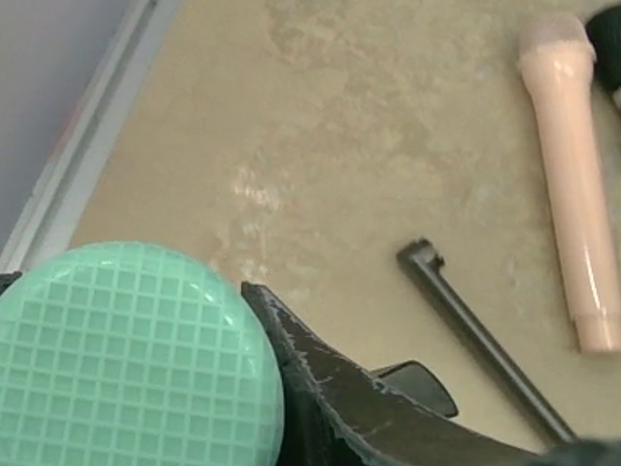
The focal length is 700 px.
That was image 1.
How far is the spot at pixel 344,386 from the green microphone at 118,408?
2.9 centimetres
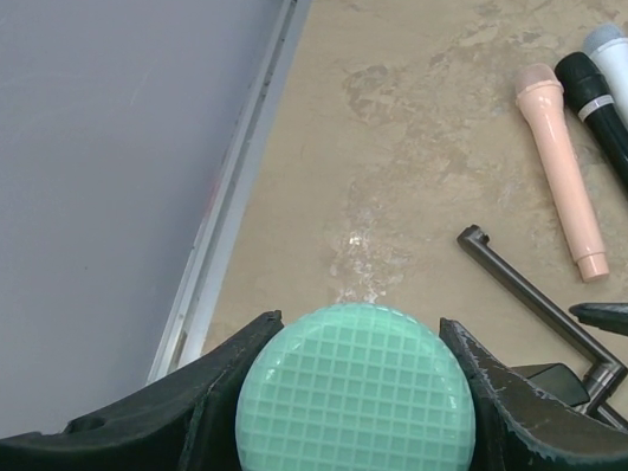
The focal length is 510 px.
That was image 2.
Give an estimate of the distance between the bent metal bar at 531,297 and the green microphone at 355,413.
40.4 centimetres
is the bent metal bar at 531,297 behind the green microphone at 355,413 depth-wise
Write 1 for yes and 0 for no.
1
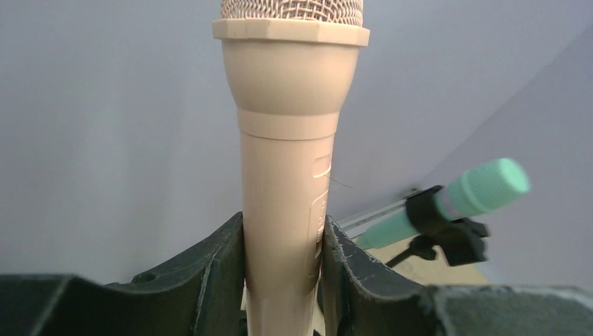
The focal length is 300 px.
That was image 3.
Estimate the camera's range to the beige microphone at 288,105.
8.7 centimetres
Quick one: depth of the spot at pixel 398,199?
80.9 centimetres
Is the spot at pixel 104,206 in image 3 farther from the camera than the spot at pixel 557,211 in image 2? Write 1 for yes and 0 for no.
0
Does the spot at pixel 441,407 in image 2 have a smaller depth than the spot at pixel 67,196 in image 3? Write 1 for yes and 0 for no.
1
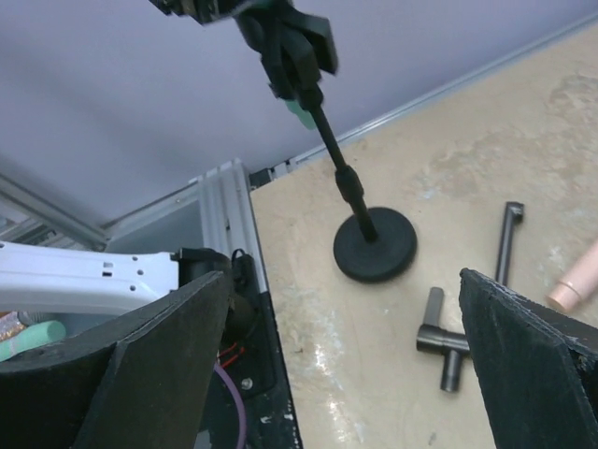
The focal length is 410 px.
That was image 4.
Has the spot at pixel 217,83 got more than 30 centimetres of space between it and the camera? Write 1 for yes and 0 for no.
1
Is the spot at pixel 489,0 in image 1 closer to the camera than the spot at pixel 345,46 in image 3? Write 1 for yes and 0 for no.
0
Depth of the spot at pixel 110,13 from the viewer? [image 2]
43.5 centimetres
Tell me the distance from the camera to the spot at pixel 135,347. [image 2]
52.5 centimetres
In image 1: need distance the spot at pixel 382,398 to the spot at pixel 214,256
42.3 centimetres
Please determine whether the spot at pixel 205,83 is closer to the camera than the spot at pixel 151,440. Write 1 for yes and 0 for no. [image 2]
0
